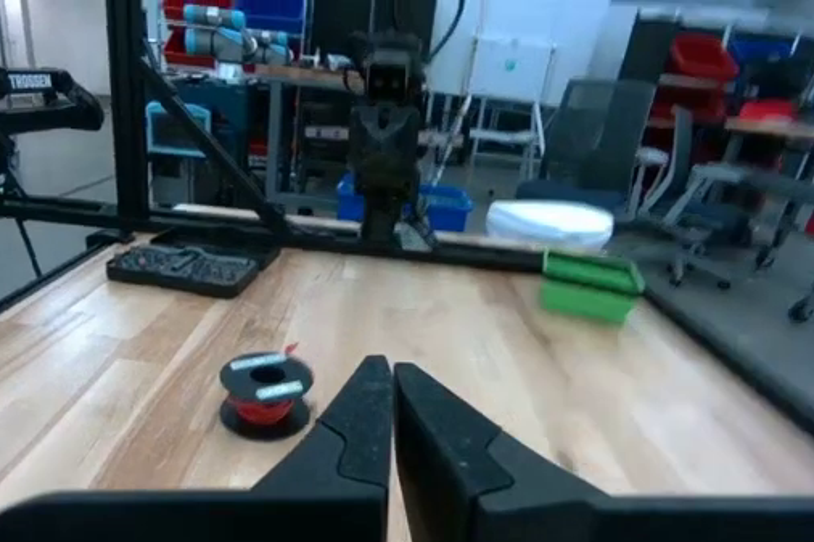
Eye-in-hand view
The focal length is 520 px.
Prompt: gripper has to go right for the spool?
Response: No.

Prompt: Distance the end effector must still advance to come level with the spool? Reply in plain English.
Response: 24.5 cm forward.

